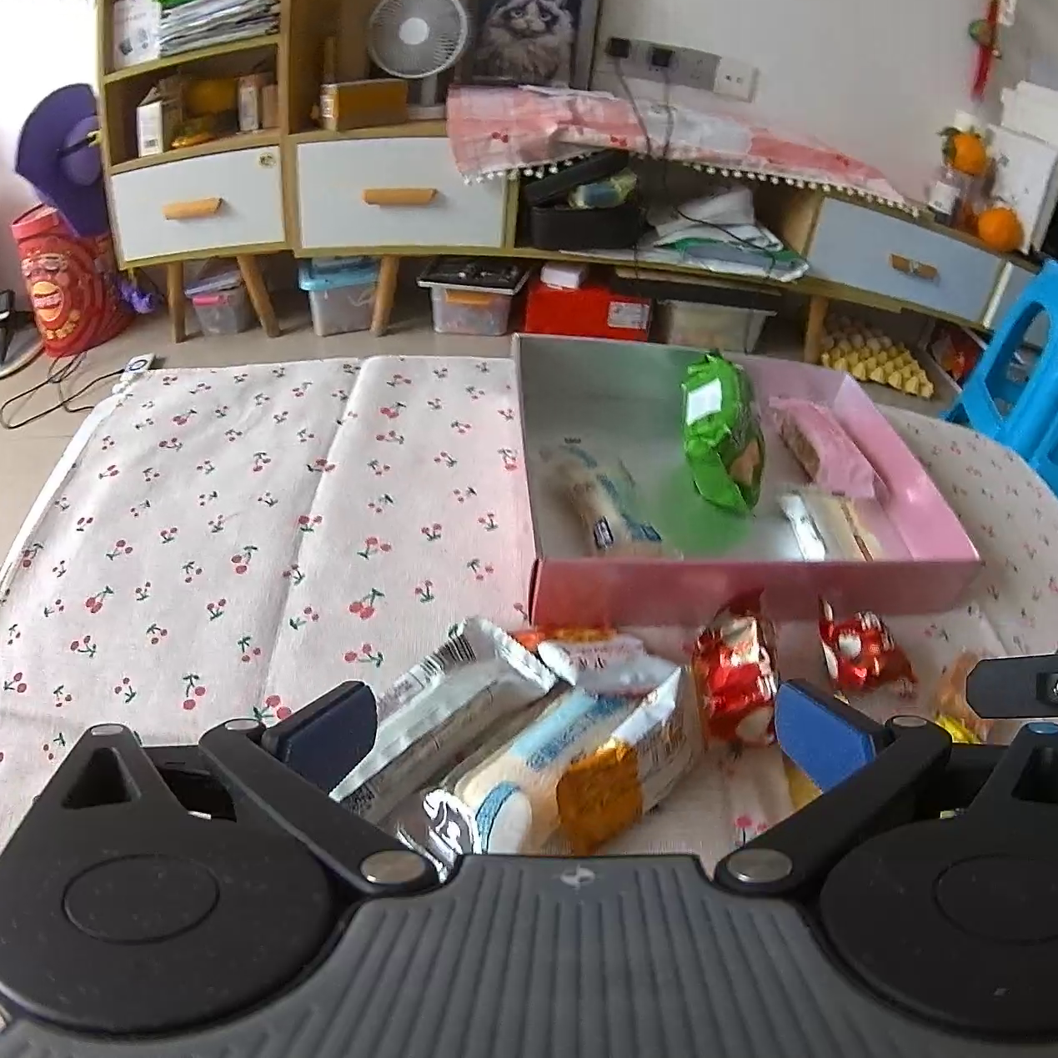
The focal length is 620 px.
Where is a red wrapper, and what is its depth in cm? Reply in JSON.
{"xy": [735, 672], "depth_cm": 25.0}
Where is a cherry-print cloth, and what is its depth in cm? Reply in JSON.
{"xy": [244, 540], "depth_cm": 29.6}
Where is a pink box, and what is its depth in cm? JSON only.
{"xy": [610, 397], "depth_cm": 42.3}
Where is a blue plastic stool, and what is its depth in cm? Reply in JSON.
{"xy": [1050, 416], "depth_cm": 79.6}
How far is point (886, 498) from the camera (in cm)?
38.3
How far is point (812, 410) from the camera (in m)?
0.41
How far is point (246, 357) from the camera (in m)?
1.03
